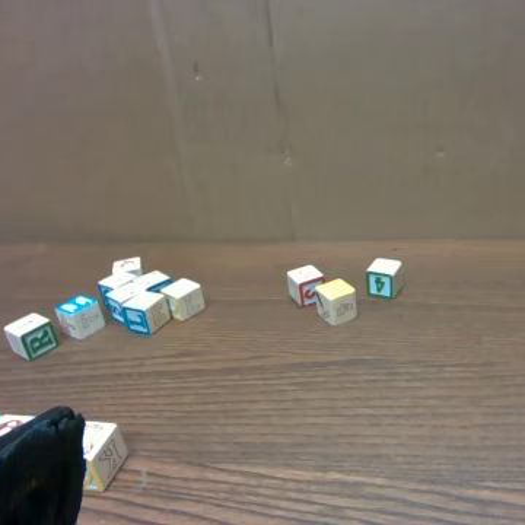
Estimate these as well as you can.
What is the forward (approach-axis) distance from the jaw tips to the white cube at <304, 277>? 36.6 cm
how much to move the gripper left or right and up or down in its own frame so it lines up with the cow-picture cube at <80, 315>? Left: 25.2 cm, down: 17.1 cm
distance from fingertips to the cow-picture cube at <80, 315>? 44.6 cm
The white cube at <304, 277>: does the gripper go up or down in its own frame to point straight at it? Down
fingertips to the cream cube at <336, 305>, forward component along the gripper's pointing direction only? 32.1 cm
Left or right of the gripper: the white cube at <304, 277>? Left
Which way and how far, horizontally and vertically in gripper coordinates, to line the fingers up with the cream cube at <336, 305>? Left: 0.1 cm, down: 15.5 cm
